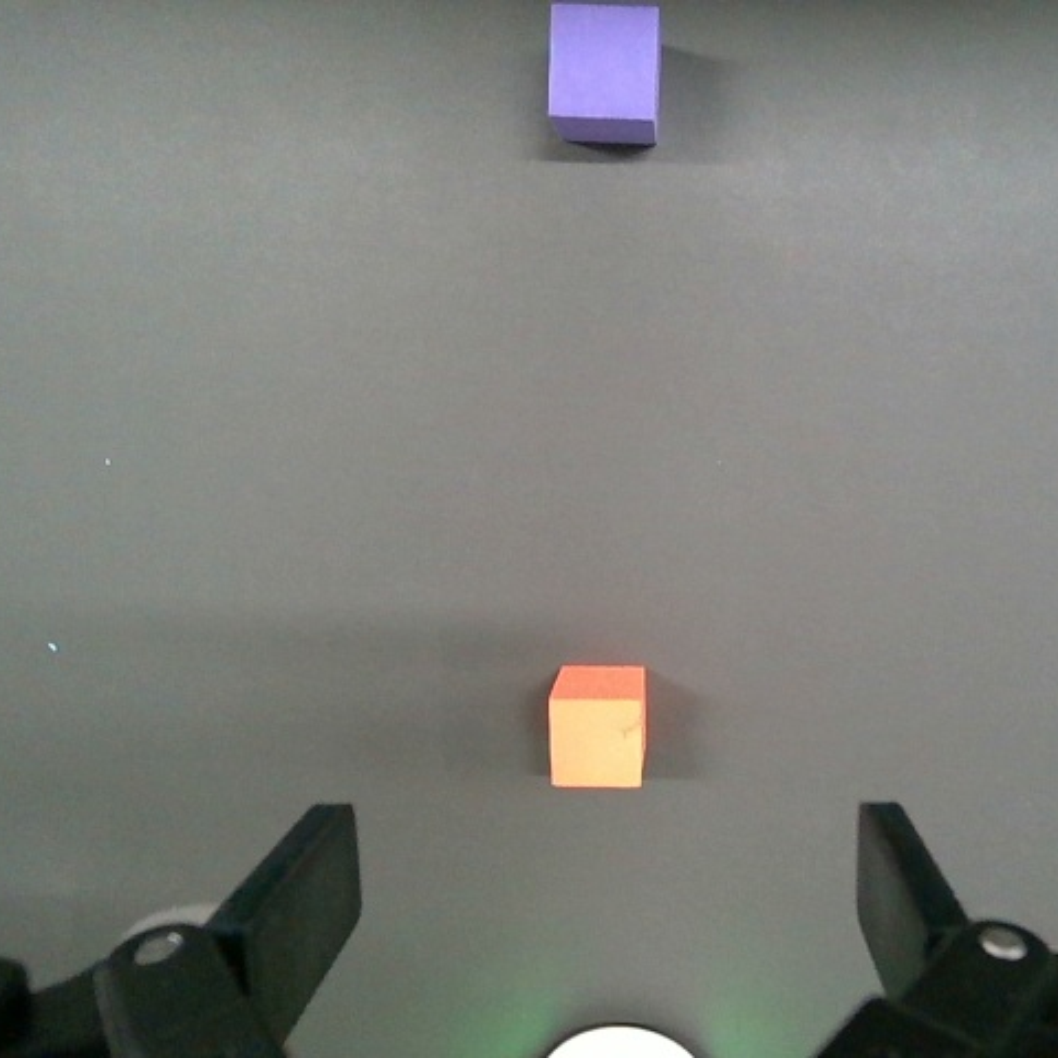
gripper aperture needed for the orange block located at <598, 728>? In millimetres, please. Maybe 65 millimetres.
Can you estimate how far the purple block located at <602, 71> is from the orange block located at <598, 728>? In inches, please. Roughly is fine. Around 16 inches.
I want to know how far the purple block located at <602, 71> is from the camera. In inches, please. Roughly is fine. 19 inches.
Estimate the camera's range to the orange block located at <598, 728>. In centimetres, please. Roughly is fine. Estimated at 56 centimetres.
